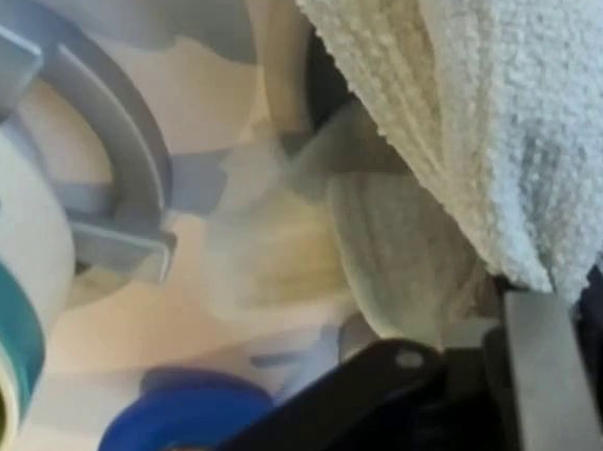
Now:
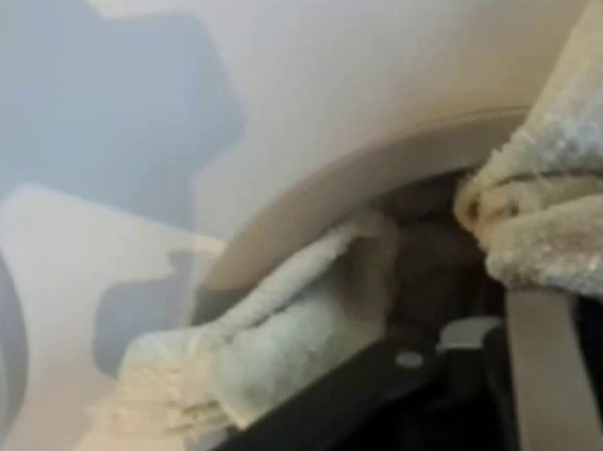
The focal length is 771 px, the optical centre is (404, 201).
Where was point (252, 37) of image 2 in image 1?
out of view
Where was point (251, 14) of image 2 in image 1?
out of view
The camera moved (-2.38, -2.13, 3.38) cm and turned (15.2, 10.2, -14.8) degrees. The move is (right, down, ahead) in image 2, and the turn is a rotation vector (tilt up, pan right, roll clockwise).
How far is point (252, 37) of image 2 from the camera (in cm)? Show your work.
Match in image 1: out of view, so can't triangulate
Estimated depth ≈ 14.9 cm
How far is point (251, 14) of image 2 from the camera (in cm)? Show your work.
Match in image 1: out of view, so can't triangulate
Estimated depth ≈ 14.8 cm
